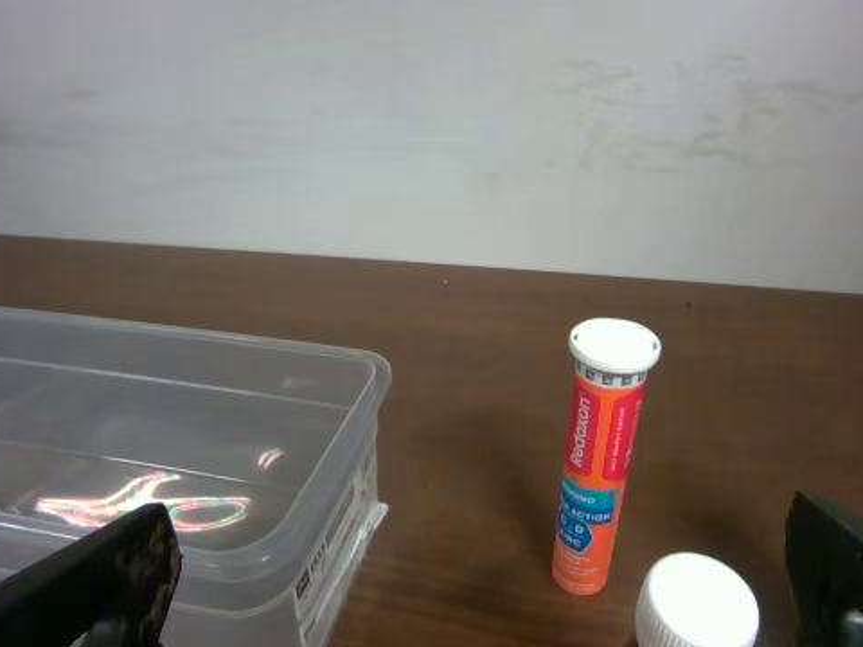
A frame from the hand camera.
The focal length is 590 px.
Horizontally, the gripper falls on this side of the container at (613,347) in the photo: left
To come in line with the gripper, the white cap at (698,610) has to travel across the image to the left.
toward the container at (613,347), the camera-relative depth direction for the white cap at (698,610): farther
